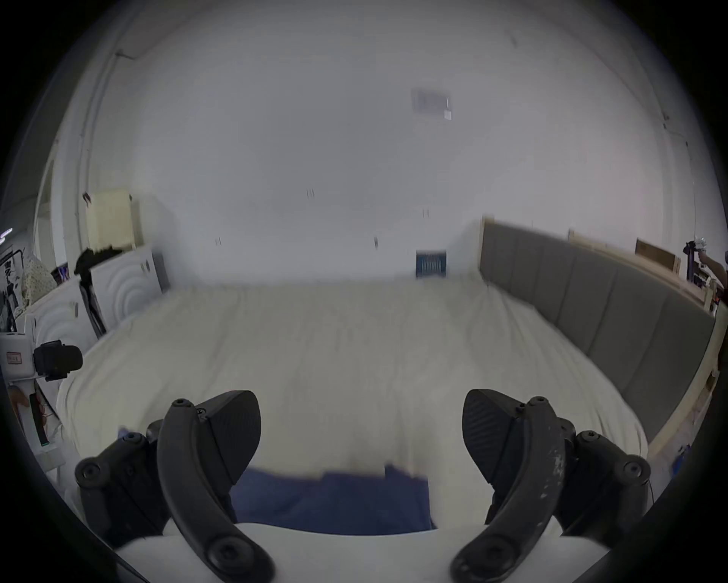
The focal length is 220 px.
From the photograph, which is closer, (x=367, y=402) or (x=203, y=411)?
(x=203, y=411)

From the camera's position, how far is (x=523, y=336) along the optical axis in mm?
515

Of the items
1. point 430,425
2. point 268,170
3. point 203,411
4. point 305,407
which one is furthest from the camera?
point 268,170

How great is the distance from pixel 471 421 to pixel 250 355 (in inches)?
23.55

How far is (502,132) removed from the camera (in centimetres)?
85.8

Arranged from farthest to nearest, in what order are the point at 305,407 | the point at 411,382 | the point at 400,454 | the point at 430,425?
the point at 411,382, the point at 305,407, the point at 430,425, the point at 400,454

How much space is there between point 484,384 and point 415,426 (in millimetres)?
191

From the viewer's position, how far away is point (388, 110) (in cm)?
86.1

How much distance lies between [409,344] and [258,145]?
124.4cm

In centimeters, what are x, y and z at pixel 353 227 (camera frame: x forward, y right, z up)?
(110.8, -5.5, 34.5)

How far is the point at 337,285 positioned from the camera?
1058 mm

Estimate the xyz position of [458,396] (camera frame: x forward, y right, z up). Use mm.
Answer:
(397, 201, -221)

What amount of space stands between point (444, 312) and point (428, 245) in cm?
54.1

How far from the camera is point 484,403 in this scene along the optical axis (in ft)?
0.253

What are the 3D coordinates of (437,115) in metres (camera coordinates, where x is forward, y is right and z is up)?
(0.861, 0.395, 0.949)

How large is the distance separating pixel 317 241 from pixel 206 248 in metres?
0.775

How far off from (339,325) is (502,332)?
1.682 feet

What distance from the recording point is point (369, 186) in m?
1.029

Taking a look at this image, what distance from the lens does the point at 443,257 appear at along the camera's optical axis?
1.160m

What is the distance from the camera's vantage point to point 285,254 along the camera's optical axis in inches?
45.75

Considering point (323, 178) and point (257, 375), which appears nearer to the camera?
point (257, 375)

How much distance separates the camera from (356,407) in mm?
395

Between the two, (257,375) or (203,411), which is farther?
(257,375)
